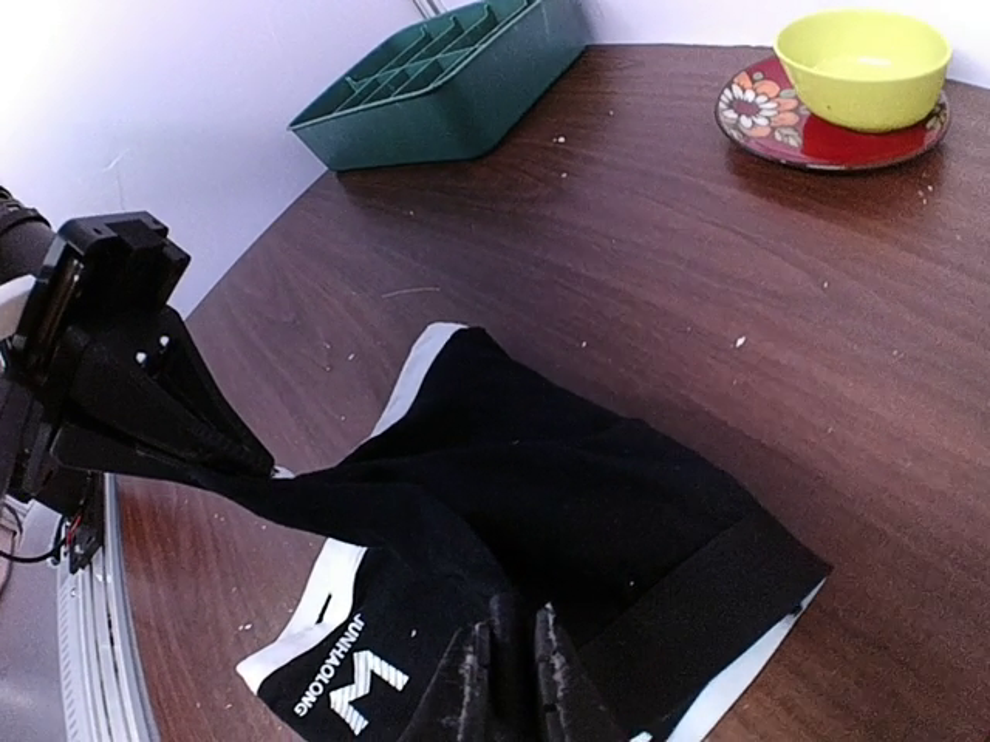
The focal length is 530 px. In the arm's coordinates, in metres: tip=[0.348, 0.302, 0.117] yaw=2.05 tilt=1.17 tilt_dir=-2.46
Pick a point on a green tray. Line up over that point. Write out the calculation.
Green tray: at (444, 88)
Spot straight below the gripper: (635, 685)
Gap right in the image ≈ -0.055 m
Gap up in the image ≈ 0.393 m
Image right, in the arm's axes = (cos(yaw), sin(yaw)) = (cos(2.05), sin(2.05)) = (-0.461, 0.887)
Image up, in the arm's axes = (-sin(yaw), cos(yaw)) = (-0.887, -0.461)
Move = gap right · image right + gap up · image up = -0.055 · (-0.461, 0.887) + 0.393 · (-0.887, -0.461) = (-0.323, -0.230) m
New position = tip + move = (0.348, 0.302) + (-0.323, -0.230) = (0.025, 0.072) m
Distance to move = √((-0.323)² + (-0.230)²) = 0.397 m
Lined up already (within 0.02 m)? 0.397 ≥ 0.02, so no
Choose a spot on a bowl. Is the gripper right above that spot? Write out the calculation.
Bowl: at (829, 50)
Spot straight below the gripper: (635, 685)
Gap right in the image ≈ 0.218 m
Gap up in the image ≈ 0.308 m
Image right, in the arm's axes = (cos(yaw), sin(yaw)) = (cos(2.05), sin(2.05)) = (-0.461, 0.887)
Image up, in the arm's axes = (-sin(yaw), cos(yaw)) = (-0.887, -0.461)
Move = gap right · image right + gap up · image up = 0.218 · (-0.461, 0.887) + 0.308 · (-0.887, -0.461) = (-0.374, 0.051) m
New position = tip + move = (0.348, 0.302) + (-0.374, 0.051) = (-0.026, 0.353) m
Distance to move = √((-0.374)² + 0.051²) = 0.377 m
Lined up (within 0.02 m)? 0.377 ≥ 0.02, so no
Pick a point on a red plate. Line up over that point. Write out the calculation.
Red plate: at (761, 115)
Spot straight below the gripper: (635, 685)
Gap right in the image ≈ 0.152 m
Gap up in the image ≈ 0.300 m
Image right, in the arm's axes = (cos(yaw), sin(yaw)) = (cos(2.05), sin(2.05)) = (-0.461, 0.887)
Image up, in the arm's axes = (-sin(yaw), cos(yaw)) = (-0.887, -0.461)
Move = gap right · image right + gap up · image up = 0.152 · (-0.461, 0.887) + 0.300 · (-0.887, -0.461) = (-0.336, -0.003) m
New position = tip + move = (0.348, 0.302) + (-0.336, -0.003) = (0.012, 0.299) m
Distance to move = √((-0.336)² + (-0.003)²) = 0.336 m
Lined up already (within 0.02 m)? 0.336 ≥ 0.02, so no
